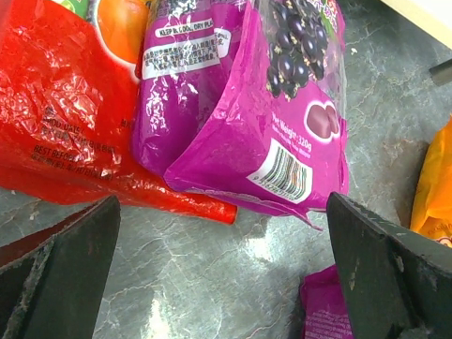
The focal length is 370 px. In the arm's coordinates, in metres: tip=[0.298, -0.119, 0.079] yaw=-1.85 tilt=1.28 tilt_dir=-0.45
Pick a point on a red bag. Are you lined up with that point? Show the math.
Red bag: pixel (51, 133)
Where the gripper would land if it went straight down: (160, 229)
Offset right in the picture ≈ -0.066 m
Offset up in the picture ≈ 0.023 m
Picture right, in the arm's axes = (cos(yaw), sin(yaw)) = (cos(-1.85), sin(-1.85)) = (-0.276, -0.961)
Picture up, in the arm's axes = (-sin(yaw), cos(yaw)) = (0.961, -0.276)
Move = offset right × picture right + offset up × picture up = -0.066 × (-0.276, -0.961) + 0.023 × (0.961, -0.276) = (0.040, 0.057) m
Goal = tip + move = (0.298, -0.119) + (0.040, 0.057) = (0.338, -0.062) m
Distance to move = √(0.040² + 0.057²) = 0.070 m
Lined up (within 0.02 m)? 0.070 ≥ 0.02, so no
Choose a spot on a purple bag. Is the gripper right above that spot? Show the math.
Purple bag: pixel (241, 124)
Where the gripper would land if it went straight down: (160, 229)
Offset right in the picture ≈ -0.002 m
Offset up in the picture ≈ 0.028 m
Picture right, in the arm's axes = (cos(yaw), sin(yaw)) = (cos(-1.85), sin(-1.85)) = (-0.276, -0.961)
Picture up, in the arm's axes = (-sin(yaw), cos(yaw)) = (0.961, -0.276)
Move = offset right × picture right + offset up × picture up = -0.002 × (-0.276, -0.961) + 0.028 × (0.961, -0.276) = (0.027, -0.006) m
Goal = tip + move = (0.298, -0.119) + (0.027, -0.006) = (0.325, -0.125) m
Distance to move = √(0.027² + (-0.006)²) = 0.028 m
Lined up (within 0.02 m)? 0.028 ≥ 0.02, so no
